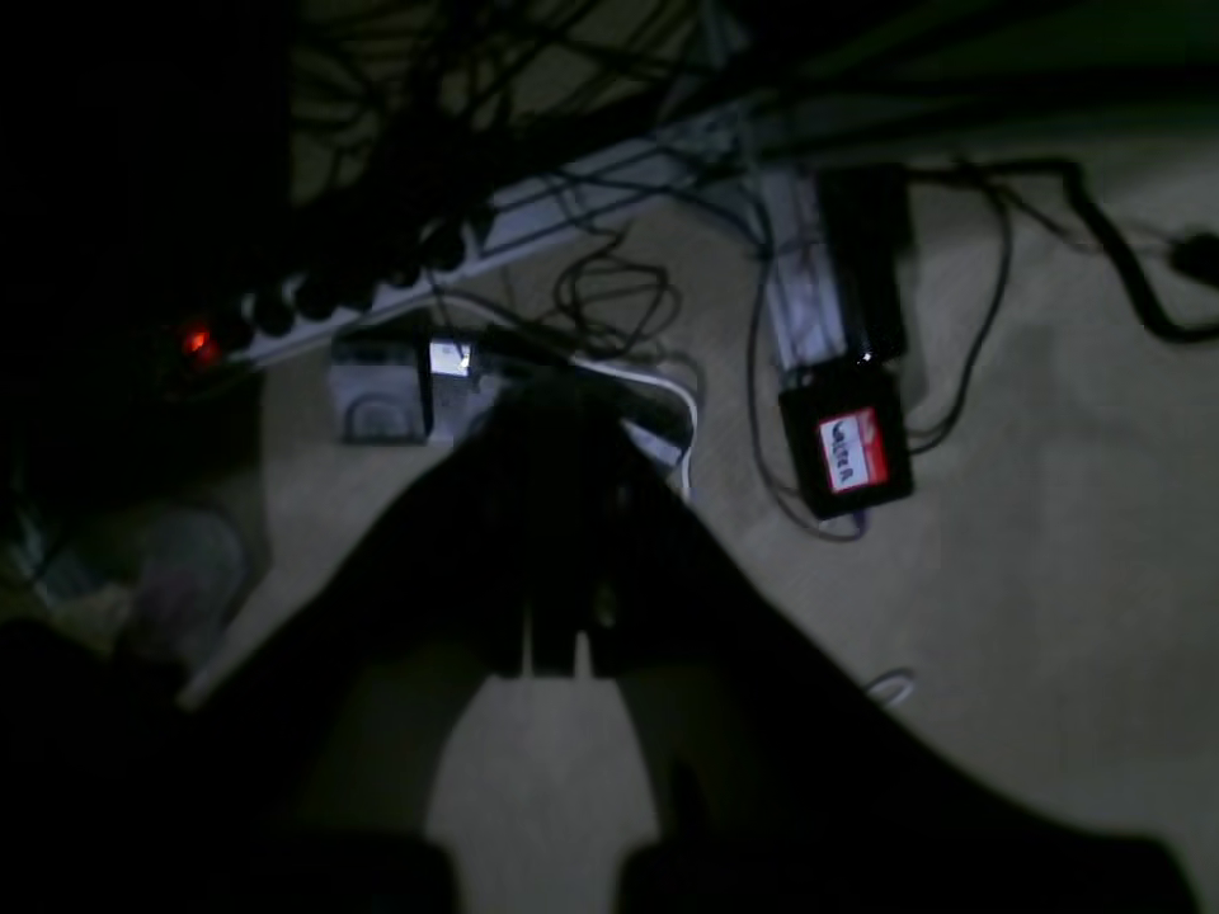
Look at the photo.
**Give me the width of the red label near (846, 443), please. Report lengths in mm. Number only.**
54

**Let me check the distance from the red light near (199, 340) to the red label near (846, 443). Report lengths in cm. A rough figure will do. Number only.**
59

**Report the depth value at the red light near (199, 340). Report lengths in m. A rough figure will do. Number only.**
0.61

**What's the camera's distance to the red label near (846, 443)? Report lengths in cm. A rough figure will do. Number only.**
63

